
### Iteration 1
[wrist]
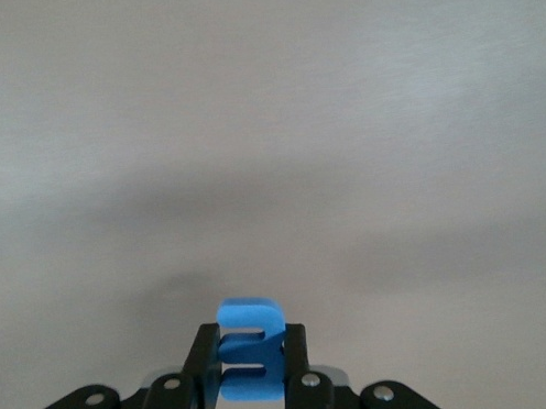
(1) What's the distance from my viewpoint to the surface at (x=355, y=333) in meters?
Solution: 0.253 m
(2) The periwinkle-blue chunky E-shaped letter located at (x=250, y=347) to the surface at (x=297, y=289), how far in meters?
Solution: 0.107 m
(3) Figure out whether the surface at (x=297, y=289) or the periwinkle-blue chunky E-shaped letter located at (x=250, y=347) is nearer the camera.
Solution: The periwinkle-blue chunky E-shaped letter located at (x=250, y=347)

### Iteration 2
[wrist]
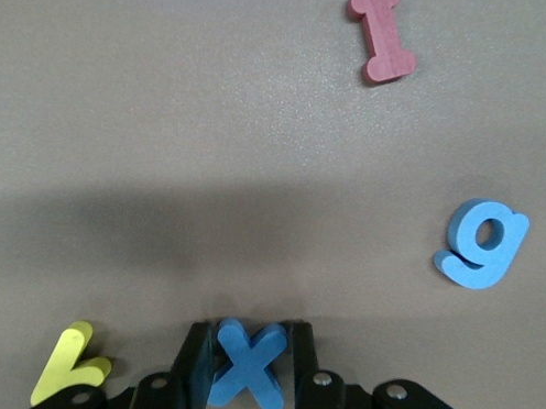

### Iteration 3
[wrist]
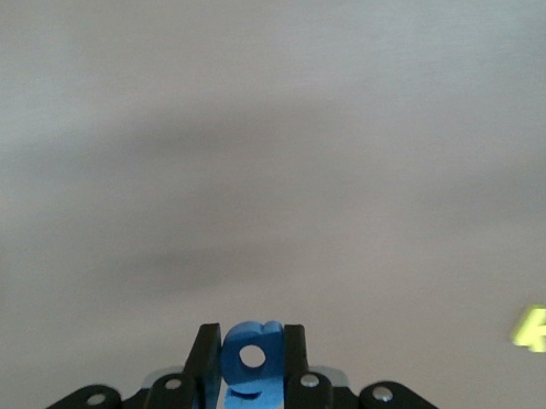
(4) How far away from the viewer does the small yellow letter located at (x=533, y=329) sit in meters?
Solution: 0.317 m
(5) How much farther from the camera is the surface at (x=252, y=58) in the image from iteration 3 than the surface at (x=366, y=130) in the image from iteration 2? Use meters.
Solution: 0.124 m
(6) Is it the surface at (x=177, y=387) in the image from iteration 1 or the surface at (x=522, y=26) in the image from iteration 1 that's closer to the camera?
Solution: The surface at (x=177, y=387) in the image from iteration 1

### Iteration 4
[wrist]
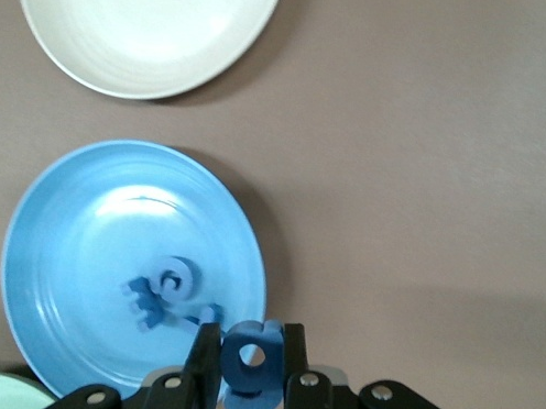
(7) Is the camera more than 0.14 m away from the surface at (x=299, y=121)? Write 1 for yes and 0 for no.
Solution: 1
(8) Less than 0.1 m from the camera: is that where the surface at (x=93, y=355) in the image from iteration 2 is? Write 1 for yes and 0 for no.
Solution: 0
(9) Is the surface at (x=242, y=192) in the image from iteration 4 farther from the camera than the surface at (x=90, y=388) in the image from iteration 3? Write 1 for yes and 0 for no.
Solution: 1
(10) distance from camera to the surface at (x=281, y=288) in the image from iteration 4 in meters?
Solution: 0.297 m
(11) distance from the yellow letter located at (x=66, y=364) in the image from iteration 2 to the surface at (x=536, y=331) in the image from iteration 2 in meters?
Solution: 0.175 m
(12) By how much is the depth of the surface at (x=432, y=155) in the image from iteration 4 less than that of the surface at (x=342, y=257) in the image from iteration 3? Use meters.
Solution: 0.041 m
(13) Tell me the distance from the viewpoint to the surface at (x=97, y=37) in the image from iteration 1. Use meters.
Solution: 0.236 m
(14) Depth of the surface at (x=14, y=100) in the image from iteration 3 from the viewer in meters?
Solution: 0.290 m
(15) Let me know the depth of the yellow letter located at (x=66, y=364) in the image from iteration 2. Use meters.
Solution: 0.153 m
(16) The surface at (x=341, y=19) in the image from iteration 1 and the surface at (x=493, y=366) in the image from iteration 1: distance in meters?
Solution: 0.219 m
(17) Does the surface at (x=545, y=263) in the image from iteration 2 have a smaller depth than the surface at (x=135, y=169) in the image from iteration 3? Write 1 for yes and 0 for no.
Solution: 1
